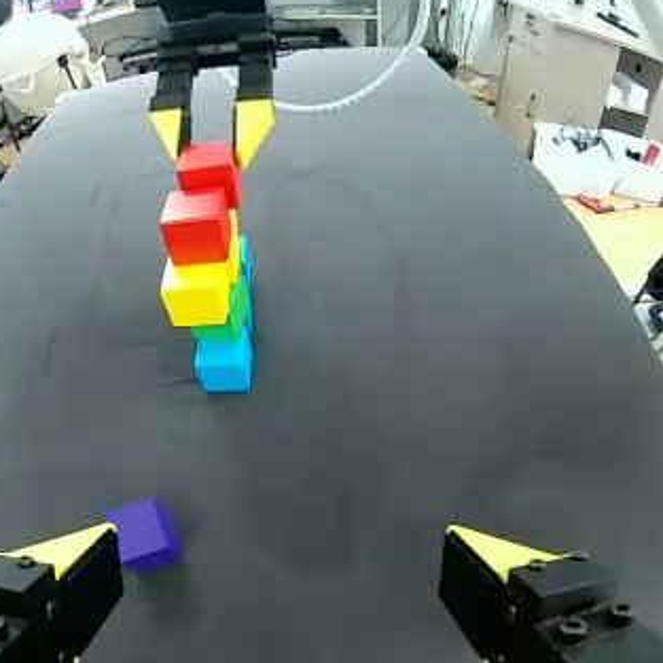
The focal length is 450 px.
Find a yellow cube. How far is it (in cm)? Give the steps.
Pixel: (195, 291)
Edges: (161, 294), (229, 292)
Size in pixels = √((229 − 161)² + (294 − 292)²) = 68 px
Physical size ≈ 3.6 cm
Depth = focal length × physical size ÷ size in pixels = 450 × 3.6 ÷ 68 = 23.8 cm
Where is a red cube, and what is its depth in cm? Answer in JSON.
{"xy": [195, 221], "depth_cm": 20.6}
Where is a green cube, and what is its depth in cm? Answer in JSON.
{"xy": [208, 333], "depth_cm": 26.5}
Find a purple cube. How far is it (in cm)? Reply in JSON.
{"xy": [147, 539], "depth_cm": 21.2}
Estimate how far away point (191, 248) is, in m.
0.220
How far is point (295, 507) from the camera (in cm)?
24.6
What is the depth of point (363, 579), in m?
0.219
